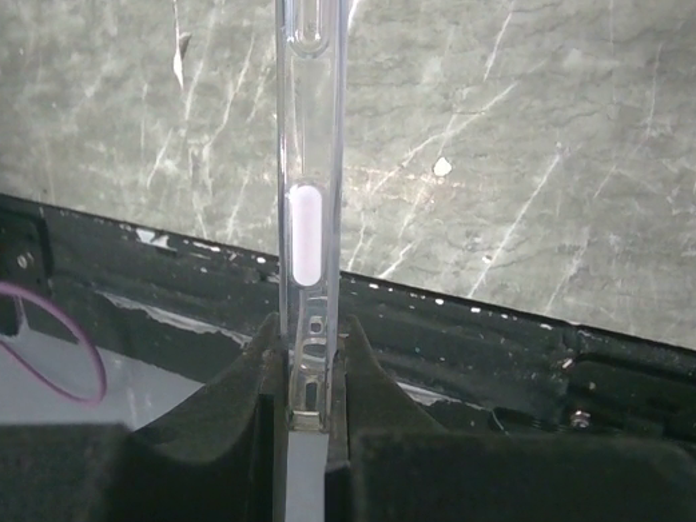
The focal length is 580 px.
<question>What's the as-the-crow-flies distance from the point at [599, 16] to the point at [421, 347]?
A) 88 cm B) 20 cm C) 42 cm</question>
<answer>B</answer>
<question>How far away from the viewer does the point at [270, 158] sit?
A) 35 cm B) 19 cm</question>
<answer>A</answer>
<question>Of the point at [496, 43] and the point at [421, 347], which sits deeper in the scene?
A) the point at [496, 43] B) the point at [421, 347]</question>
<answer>B</answer>
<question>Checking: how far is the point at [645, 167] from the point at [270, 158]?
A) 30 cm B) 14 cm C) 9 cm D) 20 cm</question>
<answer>D</answer>
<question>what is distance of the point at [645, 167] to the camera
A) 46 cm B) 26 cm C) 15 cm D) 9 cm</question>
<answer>B</answer>
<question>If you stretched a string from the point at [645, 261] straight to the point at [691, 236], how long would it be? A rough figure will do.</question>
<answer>2 cm.</answer>
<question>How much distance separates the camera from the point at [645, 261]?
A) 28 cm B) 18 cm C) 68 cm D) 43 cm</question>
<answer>A</answer>
